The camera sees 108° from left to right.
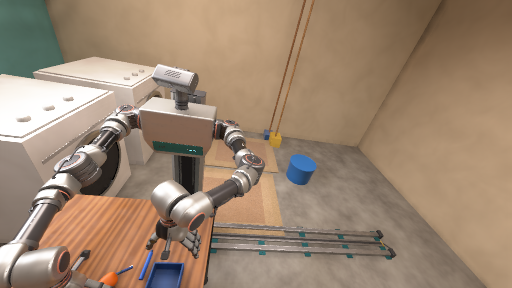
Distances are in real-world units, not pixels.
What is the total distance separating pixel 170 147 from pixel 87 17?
279.6 centimetres

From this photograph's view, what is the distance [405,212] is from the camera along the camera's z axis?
250.7 cm

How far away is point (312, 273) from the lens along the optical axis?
64.01 inches

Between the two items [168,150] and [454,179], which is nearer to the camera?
[168,150]

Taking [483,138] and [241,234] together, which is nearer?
[241,234]

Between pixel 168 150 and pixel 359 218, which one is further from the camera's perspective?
pixel 359 218

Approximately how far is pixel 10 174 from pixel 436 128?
4.024m

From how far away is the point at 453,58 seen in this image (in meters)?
2.372

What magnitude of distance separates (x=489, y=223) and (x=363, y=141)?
2056mm

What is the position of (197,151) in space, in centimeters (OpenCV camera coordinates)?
(-32.7, 4.2, 104.7)

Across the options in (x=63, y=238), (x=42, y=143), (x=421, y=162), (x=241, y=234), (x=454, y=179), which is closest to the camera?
(x=63, y=238)

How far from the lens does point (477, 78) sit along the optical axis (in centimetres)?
211.2

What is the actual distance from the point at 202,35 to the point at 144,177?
2.040 metres

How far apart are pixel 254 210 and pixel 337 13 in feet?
9.289

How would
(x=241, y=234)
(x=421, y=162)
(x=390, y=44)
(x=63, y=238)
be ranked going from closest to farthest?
1. (x=63, y=238)
2. (x=241, y=234)
3. (x=421, y=162)
4. (x=390, y=44)

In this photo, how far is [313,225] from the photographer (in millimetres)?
2045

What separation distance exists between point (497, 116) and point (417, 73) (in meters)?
1.190

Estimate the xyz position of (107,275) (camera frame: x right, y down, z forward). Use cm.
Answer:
(-52.1, 46.1, 65.7)

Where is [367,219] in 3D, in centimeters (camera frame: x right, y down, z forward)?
(135.3, 91.6, 227.1)

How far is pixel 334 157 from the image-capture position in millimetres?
3349

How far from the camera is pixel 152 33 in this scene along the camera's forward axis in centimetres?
258.3

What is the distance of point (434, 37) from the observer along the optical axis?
263.7 cm

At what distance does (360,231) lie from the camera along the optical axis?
80.75 inches
